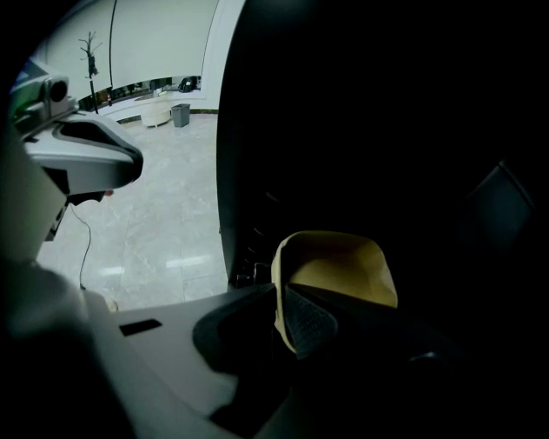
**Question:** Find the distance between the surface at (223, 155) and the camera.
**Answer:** 9.7cm

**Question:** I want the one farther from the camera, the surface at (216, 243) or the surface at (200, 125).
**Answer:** the surface at (200, 125)

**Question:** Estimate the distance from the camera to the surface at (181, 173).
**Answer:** 95.9cm

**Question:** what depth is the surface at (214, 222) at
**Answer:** 82.1cm

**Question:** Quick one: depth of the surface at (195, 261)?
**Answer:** 65.7cm

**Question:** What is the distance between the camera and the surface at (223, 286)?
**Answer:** 63.8cm

